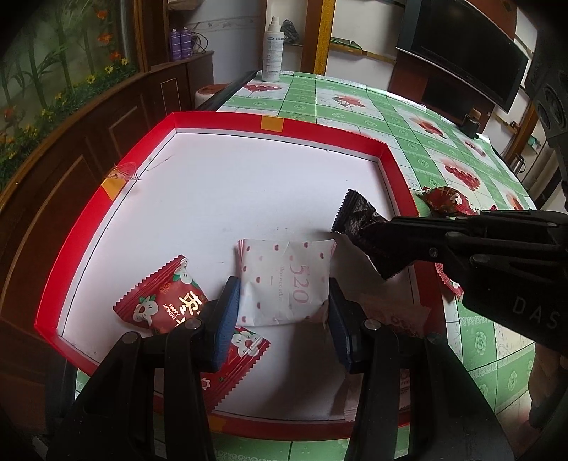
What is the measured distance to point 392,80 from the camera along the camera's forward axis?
1.13 meters

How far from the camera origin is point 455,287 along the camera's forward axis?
0.462 ft

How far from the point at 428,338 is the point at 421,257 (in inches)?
1.75

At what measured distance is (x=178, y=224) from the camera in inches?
6.02

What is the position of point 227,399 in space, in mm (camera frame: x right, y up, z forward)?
(-29, -91, 90)

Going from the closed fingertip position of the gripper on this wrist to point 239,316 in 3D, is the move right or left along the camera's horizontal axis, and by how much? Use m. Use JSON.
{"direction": "left", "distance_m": 0.022}

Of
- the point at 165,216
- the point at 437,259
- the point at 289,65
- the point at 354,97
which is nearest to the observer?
the point at 437,259

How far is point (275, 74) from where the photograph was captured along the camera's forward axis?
41.9cm

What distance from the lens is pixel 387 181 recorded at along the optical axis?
210mm

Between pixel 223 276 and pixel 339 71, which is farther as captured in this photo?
pixel 339 71

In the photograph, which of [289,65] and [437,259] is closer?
[437,259]

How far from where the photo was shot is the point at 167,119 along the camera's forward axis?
204mm

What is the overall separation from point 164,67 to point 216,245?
126.4cm

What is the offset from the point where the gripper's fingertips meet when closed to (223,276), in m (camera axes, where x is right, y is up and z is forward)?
(-0.036, 0.006, 0.003)

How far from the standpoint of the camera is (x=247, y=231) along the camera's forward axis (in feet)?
0.51

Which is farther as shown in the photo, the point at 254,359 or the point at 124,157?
the point at 124,157

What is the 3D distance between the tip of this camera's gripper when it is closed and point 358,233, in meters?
0.06

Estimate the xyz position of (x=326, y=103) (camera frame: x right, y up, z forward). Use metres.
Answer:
(0.085, 0.241, 0.355)

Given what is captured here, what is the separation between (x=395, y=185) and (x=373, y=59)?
4.952ft

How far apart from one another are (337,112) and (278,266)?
33.1 cm

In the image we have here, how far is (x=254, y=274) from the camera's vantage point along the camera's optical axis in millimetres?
115

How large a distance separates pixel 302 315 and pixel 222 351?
4.8cm

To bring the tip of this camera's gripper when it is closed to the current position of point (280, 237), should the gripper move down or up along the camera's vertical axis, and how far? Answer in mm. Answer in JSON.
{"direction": "up", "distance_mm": 31}

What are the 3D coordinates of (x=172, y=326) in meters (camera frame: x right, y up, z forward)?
(-0.054, -0.047, 0.091)

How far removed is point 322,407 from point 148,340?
9.6 centimetres

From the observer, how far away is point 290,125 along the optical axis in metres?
0.22

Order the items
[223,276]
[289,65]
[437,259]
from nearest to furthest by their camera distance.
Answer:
[437,259] → [223,276] → [289,65]
